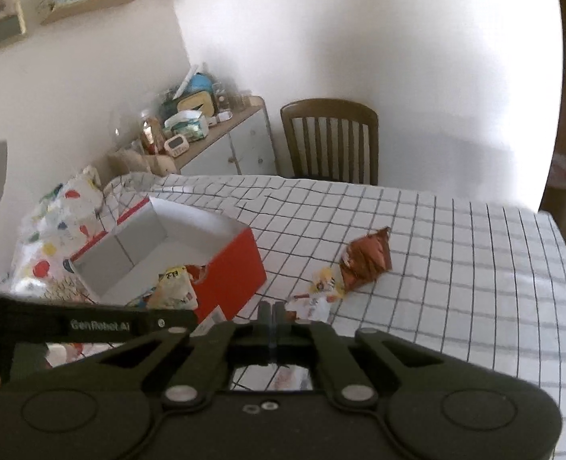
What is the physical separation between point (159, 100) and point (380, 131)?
89.3 centimetres

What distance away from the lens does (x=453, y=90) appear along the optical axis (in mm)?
873

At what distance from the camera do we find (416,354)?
71 mm

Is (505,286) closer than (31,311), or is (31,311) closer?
(31,311)

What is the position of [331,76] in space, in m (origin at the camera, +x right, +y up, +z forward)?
(0.195, 0.599, 1.049)

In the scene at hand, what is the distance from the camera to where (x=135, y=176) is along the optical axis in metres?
0.81

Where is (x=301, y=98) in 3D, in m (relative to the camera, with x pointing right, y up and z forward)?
(0.081, 0.550, 1.160)

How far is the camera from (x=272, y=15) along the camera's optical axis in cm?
95.4

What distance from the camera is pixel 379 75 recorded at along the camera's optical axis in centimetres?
97.0

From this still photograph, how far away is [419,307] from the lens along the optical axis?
0.36 m

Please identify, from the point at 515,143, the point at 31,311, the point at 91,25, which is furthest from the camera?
the point at 515,143

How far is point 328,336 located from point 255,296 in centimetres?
35.7

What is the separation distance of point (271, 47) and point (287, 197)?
80.2 centimetres

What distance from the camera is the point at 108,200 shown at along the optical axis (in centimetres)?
74.3

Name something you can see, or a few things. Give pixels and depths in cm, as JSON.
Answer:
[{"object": "cluttered sideboard", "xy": [213, 133], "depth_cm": 101.4}, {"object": "small yellow snack", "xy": [326, 281], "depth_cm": 39.1}, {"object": "balloon-print bag", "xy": [56, 221], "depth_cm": 58.2}, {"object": "checked tablecloth", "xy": [457, 285], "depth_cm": 37.3}, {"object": "brown chip bag", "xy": [366, 259], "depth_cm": 38.4}]

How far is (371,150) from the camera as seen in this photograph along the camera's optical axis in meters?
1.04

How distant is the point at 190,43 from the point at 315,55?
1.979 ft

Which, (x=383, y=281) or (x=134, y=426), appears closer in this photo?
(x=134, y=426)
